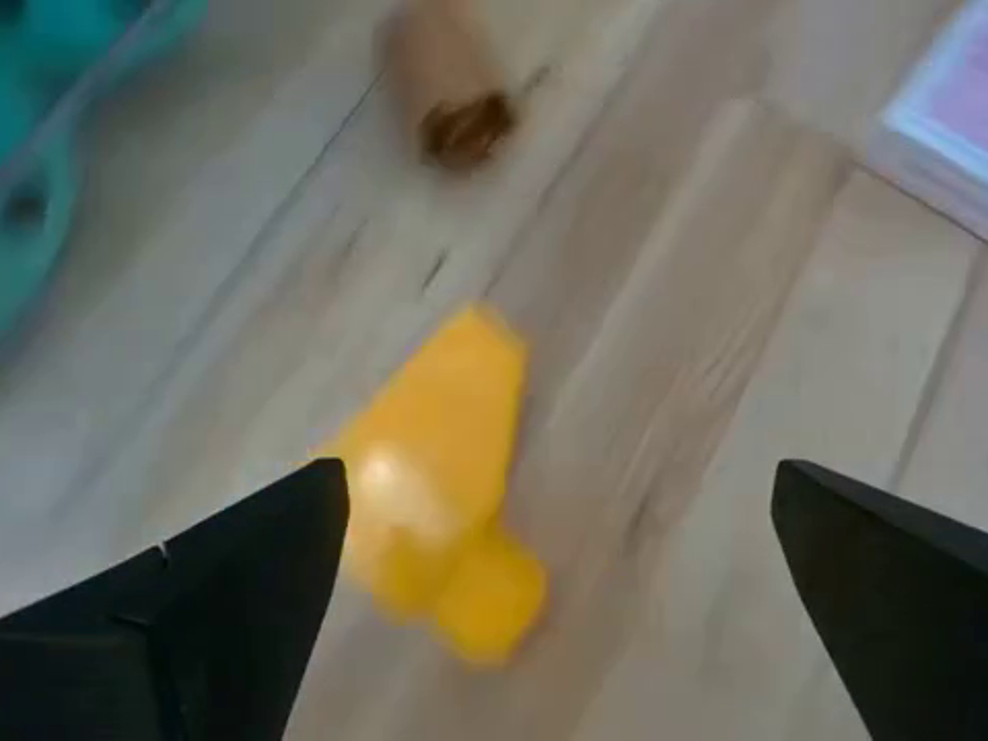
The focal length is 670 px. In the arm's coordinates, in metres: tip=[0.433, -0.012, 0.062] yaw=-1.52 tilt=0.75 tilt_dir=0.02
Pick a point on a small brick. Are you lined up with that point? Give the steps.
Small brick: at (433, 484)
Going straight down, the gripper lands at: (542, 551)
Error right in the image ≈ -0.026 m
Error up in the image ≈ 0.009 m
Image right, in the arm's axes = (cos(yaw), sin(yaw)) = (cos(-1.52), sin(-1.52)) = (0.051, -0.999)
Image up, in the arm's axes = (-sin(yaw), cos(yaw)) = (0.999, 0.051)
Move = error right × image right + error up × image up = -0.026 × (0.051, -0.999) + 0.009 × (0.999, 0.051) = (0.008, 0.026) m
New position = tip + move = (0.433, -0.012) + (0.008, 0.026) = (0.441, 0.014) m
Distance to move = √(0.008² + 0.026²) = 0.027 m
Lined up (within 0.02 m)? 0.027 ≥ 0.02, so no
